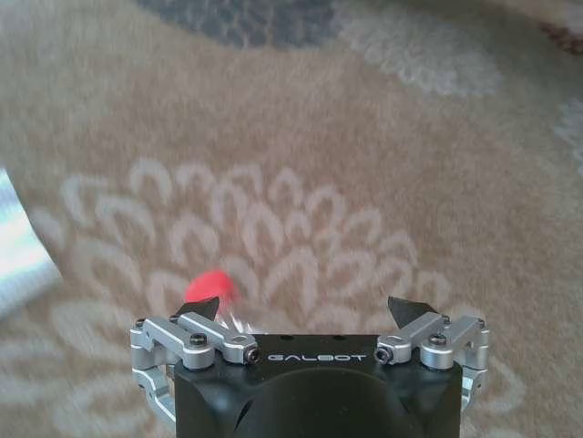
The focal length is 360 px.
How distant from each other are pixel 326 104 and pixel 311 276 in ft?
0.838

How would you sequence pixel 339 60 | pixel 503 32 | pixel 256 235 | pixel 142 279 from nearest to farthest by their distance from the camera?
pixel 142 279 < pixel 256 235 < pixel 339 60 < pixel 503 32

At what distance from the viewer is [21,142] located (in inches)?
12.27

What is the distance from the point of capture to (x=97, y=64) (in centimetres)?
39.8

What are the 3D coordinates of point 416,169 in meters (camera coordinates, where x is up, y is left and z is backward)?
(0.064, -0.157, -0.428)

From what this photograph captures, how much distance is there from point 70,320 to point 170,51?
35.2 centimetres

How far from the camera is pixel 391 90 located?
0.523 meters

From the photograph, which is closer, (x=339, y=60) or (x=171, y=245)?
(x=171, y=245)

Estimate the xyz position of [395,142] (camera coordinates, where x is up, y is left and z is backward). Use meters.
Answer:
(0.101, -0.138, -0.450)

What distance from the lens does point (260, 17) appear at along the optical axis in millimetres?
556

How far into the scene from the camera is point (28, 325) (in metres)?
0.230

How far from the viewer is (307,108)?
0.448m

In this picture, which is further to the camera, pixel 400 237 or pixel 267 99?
pixel 267 99

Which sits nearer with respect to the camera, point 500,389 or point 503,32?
point 500,389

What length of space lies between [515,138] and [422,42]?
0.809 feet

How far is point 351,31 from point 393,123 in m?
0.234

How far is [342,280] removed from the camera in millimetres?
310

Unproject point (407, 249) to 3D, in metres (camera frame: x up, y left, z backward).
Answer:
(-0.027, -0.119, -0.349)

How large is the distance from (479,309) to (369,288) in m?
0.110

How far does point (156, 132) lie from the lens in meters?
0.359

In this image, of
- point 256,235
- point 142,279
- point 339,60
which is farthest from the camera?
point 339,60

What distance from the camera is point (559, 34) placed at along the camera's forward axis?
0.849m

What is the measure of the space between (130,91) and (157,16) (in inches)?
6.79
